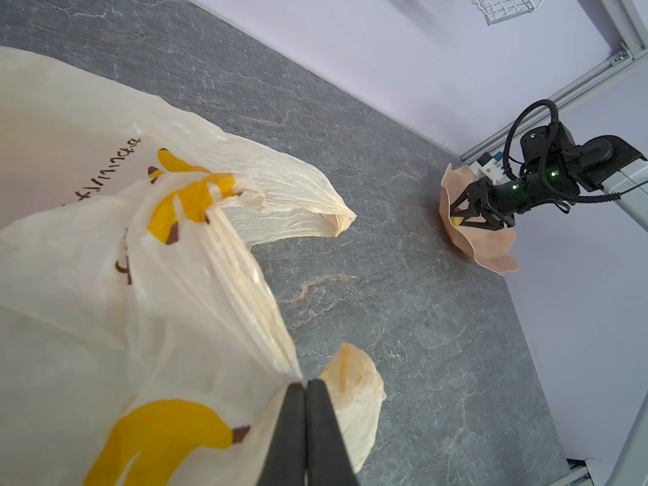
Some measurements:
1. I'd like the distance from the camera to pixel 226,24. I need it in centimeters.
49.1 centimeters.
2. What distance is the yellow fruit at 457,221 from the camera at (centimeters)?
63.2 centimeters.
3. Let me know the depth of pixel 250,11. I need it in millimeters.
511 millimeters.
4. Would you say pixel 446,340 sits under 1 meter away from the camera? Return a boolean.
True
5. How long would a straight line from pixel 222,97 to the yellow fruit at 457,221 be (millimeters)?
499 millimeters.
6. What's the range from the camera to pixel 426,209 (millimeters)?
672 millimeters.
